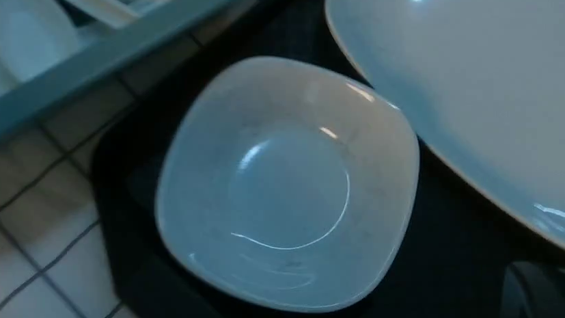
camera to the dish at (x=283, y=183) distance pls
Roughly 32.7 cm
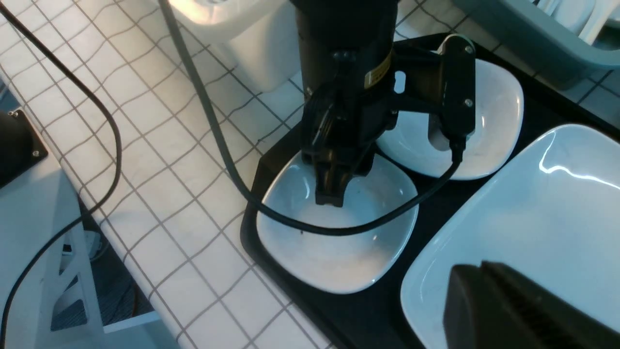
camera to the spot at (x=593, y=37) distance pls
Roughly 40.5 cm
